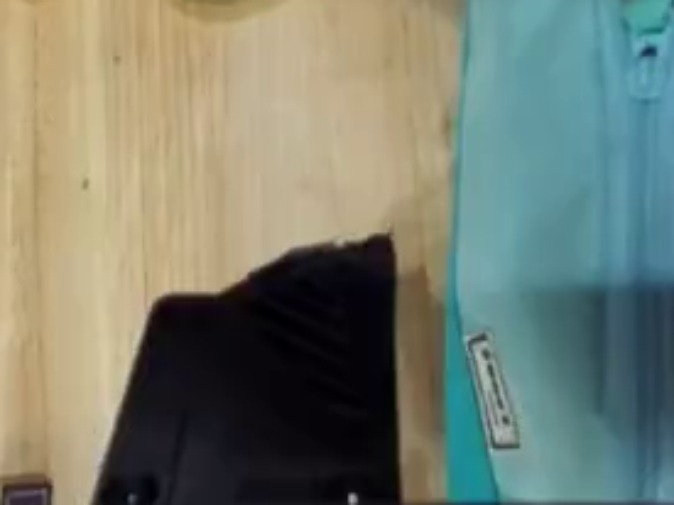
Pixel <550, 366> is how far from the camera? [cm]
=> 22.5
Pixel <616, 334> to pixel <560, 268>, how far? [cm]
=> 2.3
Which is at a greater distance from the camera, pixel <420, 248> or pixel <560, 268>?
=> pixel <420, 248>
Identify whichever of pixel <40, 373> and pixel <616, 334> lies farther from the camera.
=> pixel <40, 373>
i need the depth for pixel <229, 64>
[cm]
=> 35.2
